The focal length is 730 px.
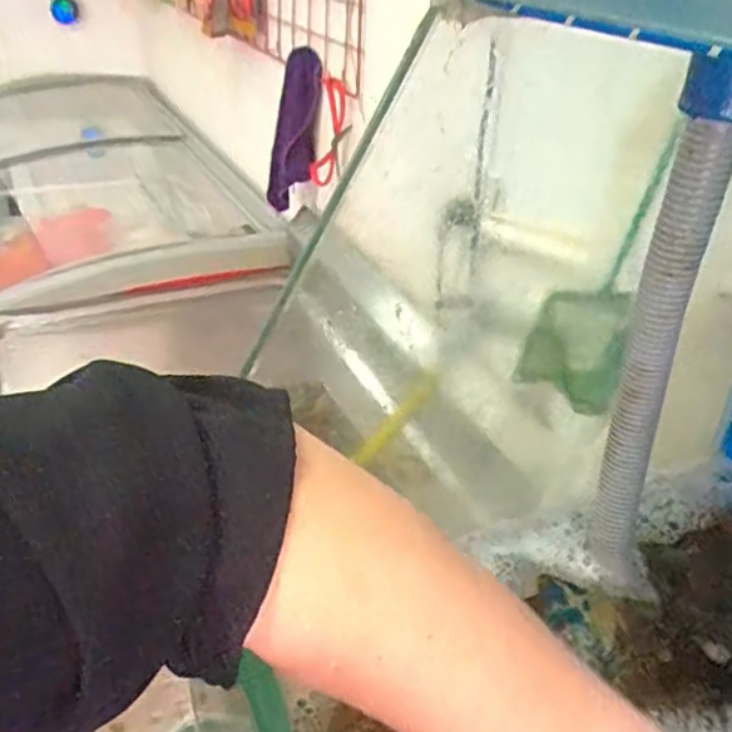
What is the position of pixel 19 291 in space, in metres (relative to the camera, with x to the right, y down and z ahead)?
(-0.606, -0.130, 1.281)

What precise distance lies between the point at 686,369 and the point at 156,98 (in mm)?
2335

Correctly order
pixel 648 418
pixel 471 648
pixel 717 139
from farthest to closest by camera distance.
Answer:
pixel 648 418, pixel 717 139, pixel 471 648

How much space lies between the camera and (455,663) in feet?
0.811

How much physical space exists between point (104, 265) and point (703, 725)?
1277 mm

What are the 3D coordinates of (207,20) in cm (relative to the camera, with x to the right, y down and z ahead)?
(-33.4, -72.8, 154.5)

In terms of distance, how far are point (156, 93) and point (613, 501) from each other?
7.782 feet

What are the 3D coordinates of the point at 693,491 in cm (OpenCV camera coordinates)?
(23.2, 8.9, 51.8)

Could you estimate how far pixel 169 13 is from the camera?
5.691 feet

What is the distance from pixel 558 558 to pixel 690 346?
0.230m

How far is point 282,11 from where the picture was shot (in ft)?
4.181

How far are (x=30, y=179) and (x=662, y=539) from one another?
2165 mm

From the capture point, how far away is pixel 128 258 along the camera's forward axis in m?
1.420

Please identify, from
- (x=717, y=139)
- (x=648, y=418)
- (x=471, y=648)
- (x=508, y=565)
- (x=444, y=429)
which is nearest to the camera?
(x=471, y=648)

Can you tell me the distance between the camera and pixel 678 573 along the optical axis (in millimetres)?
458

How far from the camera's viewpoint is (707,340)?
581mm

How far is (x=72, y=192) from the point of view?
2.206 meters

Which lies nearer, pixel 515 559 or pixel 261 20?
pixel 515 559

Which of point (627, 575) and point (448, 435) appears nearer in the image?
point (627, 575)

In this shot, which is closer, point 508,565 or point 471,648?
point 471,648

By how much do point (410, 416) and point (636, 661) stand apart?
42.3 cm

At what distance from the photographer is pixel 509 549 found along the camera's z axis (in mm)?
461

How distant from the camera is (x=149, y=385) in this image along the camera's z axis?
27.0 centimetres
